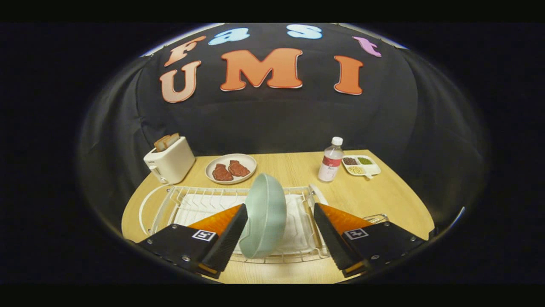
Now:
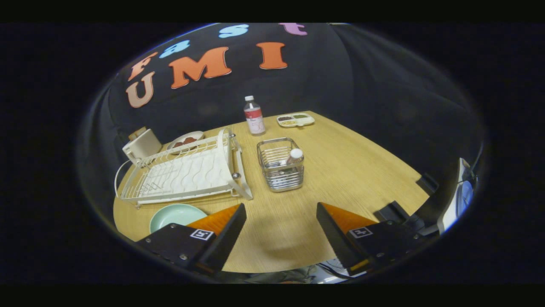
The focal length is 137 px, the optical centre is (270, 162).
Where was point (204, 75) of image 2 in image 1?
[267, 82]
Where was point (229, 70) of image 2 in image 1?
[299, 84]
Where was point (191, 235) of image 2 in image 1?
on the gripper
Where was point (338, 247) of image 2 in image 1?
on the gripper
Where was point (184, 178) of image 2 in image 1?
hidden
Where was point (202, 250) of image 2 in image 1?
on the gripper
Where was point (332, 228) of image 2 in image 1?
on the gripper
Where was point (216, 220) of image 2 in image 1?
on the gripper
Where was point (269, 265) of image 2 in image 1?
out of view
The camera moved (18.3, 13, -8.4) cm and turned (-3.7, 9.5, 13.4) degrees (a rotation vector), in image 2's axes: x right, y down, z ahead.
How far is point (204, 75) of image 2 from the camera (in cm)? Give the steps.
In image 1: (267, 82)
Lens distortion: too large to triangulate
Depth by eye ≈ 49.5 cm
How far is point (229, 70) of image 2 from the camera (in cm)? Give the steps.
In image 1: (299, 84)
Lens distortion: too large to triangulate
Depth by eye ≈ 52.8 cm
